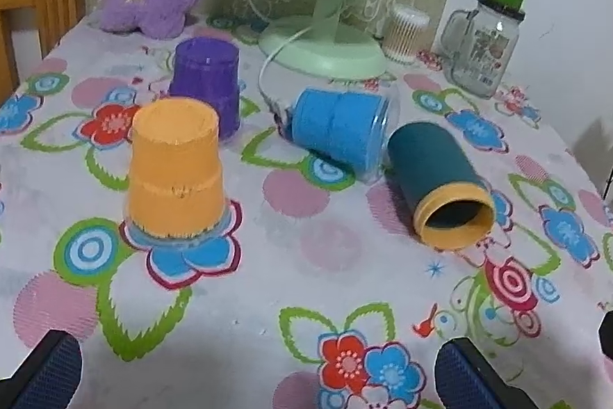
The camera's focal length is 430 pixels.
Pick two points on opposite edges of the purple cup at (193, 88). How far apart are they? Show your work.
Physical size ~ 5.7 cm
Edges: (169, 88), (238, 88)
Apparent size = 238 - 169 = 69 px
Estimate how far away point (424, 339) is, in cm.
25.4
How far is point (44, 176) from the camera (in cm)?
31.7
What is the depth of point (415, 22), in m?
0.526
